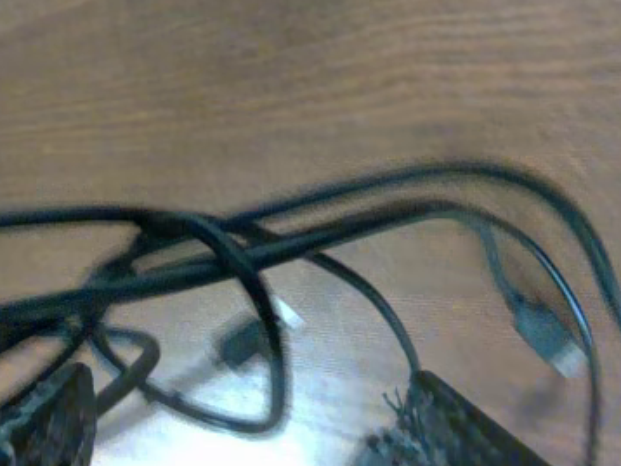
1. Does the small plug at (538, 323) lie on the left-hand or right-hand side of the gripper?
right
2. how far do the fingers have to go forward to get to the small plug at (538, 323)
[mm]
114
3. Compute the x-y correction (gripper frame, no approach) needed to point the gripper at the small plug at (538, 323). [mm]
115 right; 73 down
